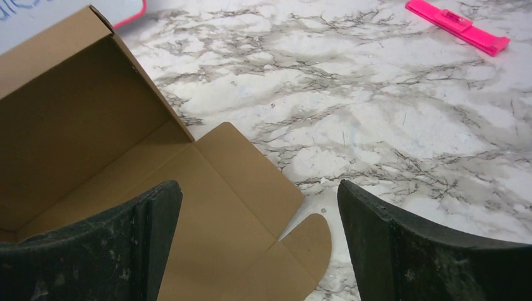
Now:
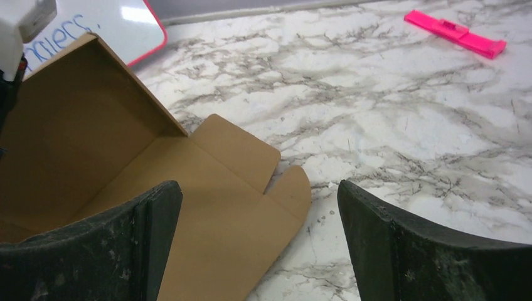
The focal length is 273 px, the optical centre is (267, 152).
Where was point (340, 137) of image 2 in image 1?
[334, 129]
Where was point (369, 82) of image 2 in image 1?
[367, 72]
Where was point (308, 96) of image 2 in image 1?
[301, 83]
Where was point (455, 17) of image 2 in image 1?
[457, 9]
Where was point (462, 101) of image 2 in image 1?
[462, 99]
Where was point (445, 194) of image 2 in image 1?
[441, 196]
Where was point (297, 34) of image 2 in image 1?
[291, 13]
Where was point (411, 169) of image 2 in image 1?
[407, 168]
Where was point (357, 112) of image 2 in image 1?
[354, 103]
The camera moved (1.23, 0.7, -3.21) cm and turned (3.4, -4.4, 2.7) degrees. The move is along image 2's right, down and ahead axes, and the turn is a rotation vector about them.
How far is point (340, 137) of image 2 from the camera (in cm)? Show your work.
In image 1: (334, 129)
Lens distortion: small
Without the rotation = (334, 129) rotated by (-3.4, 4.4, -2.7) degrees = (356, 141)
Parallax in x = 356 - 340 = 16 px
Pixels from centre = 356 - 267 = 89 px
Depth = (focal length * move right - pixels from centre * move ahead) / parallax = (273 * 1.23 - 89 * (-3.21)) / 16 = (335.79 - (-285.69)) / 16 = 621.48 / 16 = 38.8 cm
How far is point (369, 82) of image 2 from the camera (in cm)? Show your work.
In image 1: (367, 72)
Lens distortion: small
Without the rotation = (367, 72) rotated by (-3.4, 4.4, -2.7) degrees = (386, 82)
Parallax in x = 386 - 369 = 17 px
Pixels from centre = 386 - 267 = 119 px
Depth = (focal length * move right - pixels from centre * move ahead) / parallax = (273 * 1.23 - 119 * (-3.21)) / 17 = (335.79 - (-381.99)) / 17 = 717.78 / 17 = 42.2 cm
